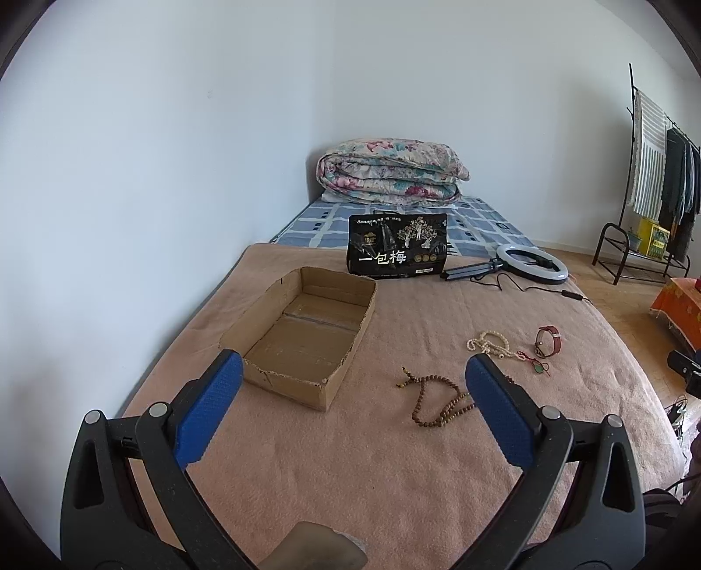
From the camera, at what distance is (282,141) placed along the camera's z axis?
0.884 m

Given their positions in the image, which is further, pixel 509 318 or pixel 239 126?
pixel 239 126

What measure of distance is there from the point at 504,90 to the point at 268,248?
178.4 cm

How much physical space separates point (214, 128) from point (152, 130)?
0.200 m

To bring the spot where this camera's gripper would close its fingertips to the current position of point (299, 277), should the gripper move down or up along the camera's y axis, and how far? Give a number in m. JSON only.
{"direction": "up", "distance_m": 0.032}

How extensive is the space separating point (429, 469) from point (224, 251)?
0.613 m

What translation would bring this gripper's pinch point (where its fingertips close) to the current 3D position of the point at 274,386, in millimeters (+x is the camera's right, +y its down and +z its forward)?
(-98, 105, 185)

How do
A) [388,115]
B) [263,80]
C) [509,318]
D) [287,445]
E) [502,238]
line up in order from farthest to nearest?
[388,115], [502,238], [263,80], [509,318], [287,445]

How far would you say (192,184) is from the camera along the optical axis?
0.454 m

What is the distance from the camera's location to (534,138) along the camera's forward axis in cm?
137.7

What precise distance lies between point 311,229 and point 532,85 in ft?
5.975

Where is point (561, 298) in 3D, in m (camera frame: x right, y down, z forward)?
(0.547, 0.057, 0.545)

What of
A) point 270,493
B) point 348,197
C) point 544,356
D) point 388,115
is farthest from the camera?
point 388,115

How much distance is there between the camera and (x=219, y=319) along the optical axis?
1.547ft

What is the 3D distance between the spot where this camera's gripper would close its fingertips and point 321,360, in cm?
28.2

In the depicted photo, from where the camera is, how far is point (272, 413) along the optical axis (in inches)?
12.28

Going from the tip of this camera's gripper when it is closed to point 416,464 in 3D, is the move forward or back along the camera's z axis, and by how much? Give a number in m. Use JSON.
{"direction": "forward", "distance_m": 0.121}

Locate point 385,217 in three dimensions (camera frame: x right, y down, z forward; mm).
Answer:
(74, -128, 579)

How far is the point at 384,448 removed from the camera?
0.896 ft

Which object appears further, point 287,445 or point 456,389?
point 456,389

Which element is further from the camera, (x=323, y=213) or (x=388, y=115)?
(x=388, y=115)

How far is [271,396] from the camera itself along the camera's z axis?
33.6 cm

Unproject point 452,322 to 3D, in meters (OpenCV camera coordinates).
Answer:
(0.192, 0.087, 0.486)

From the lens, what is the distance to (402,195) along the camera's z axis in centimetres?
126.0

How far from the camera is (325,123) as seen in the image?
56.31 inches

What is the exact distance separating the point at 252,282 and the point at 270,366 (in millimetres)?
277

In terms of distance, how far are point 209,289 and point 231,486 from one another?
441 mm
